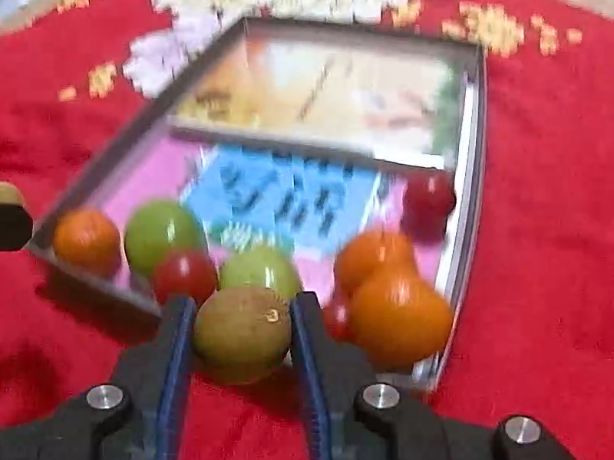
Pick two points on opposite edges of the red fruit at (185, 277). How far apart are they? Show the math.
Actual span: about 3.0 cm
Edges: (152, 277), (218, 277)
Apparent span = 218 - 152 = 66 px
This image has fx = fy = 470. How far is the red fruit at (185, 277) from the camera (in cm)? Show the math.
Depth = focal length * actual span / apparent span = 470 * 3.0 / 66 = 21.4 cm
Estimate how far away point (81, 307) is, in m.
0.247
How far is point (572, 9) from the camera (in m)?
0.394
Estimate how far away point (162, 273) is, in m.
0.207
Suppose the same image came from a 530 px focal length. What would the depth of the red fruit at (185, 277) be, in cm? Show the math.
Depth = focal length * actual span / apparent span = 530 * 3.0 / 66 = 24.1 cm
